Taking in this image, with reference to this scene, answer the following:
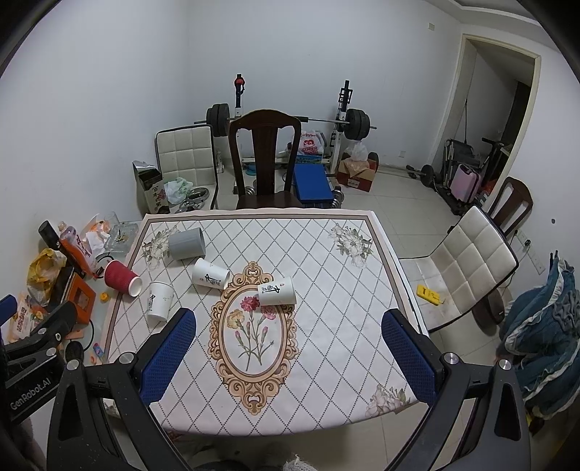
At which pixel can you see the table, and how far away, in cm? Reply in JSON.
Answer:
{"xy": [326, 362], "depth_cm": 46.1}

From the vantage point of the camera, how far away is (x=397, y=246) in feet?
5.672

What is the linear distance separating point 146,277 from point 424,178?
3.145 metres

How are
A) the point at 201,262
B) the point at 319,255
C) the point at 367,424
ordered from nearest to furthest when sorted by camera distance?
the point at 201,262 < the point at 319,255 < the point at 367,424

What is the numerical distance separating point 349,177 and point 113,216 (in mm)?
2078

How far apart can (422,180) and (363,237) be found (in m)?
2.547

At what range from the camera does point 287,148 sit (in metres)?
2.120

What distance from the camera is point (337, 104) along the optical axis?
1938mm

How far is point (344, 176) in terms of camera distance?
2.194m

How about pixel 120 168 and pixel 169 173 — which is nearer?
pixel 120 168

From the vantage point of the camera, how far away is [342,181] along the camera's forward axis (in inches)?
88.37

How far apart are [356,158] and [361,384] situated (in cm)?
207.7

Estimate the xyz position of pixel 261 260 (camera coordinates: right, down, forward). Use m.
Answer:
(-0.077, 0.042, 0.647)

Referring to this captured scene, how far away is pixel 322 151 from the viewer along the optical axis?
6.742ft

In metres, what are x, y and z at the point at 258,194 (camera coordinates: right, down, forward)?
(-0.191, -0.326, 1.386)

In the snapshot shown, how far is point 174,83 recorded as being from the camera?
4.018 ft

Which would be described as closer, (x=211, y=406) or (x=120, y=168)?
(x=211, y=406)

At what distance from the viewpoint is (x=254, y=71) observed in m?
1.596
